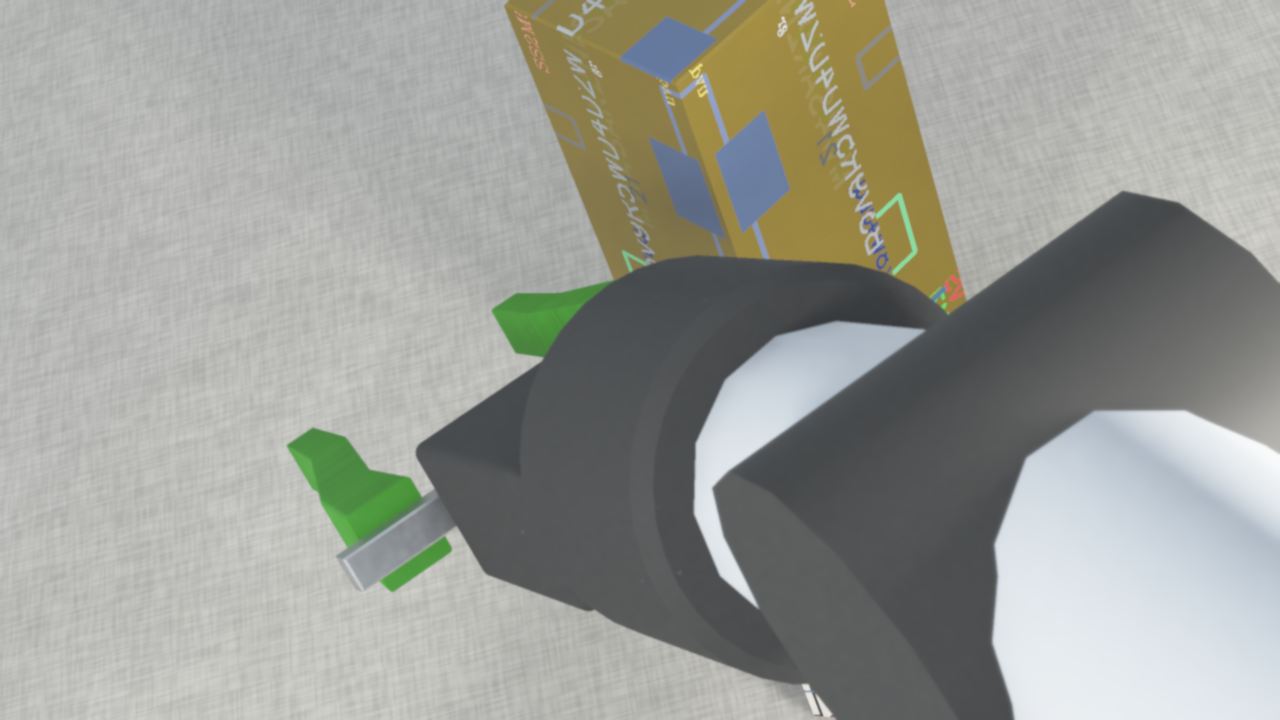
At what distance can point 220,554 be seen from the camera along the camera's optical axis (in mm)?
888

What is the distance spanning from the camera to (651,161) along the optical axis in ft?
2.398

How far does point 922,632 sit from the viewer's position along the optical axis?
36.5 centimetres

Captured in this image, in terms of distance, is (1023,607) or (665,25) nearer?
(1023,607)

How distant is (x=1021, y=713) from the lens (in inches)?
14.41

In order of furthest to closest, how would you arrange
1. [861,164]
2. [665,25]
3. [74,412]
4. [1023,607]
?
[74,412], [861,164], [665,25], [1023,607]

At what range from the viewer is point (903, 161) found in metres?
0.767

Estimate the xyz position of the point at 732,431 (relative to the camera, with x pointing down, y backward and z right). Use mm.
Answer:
(12, -450, 15)

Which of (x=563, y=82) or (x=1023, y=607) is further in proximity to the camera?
(x=563, y=82)

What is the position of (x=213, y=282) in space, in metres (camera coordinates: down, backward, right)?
(-0.028, -0.981, -0.153)

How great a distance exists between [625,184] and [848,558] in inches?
15.47

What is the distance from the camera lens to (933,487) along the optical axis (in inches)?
14.68

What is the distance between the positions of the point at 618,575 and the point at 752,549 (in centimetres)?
6.9

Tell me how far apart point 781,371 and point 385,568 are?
0.141 m

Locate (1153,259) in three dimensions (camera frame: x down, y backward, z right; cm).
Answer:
(-1.4, -39.0, 7.3)

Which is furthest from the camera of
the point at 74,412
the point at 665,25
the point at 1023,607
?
the point at 74,412

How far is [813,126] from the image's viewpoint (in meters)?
0.733

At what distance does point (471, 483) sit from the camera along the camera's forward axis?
53.3 centimetres

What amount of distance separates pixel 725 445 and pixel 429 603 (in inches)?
16.18

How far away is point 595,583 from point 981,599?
0.135 meters

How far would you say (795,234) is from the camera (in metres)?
0.746

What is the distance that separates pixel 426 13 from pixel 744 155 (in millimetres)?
364
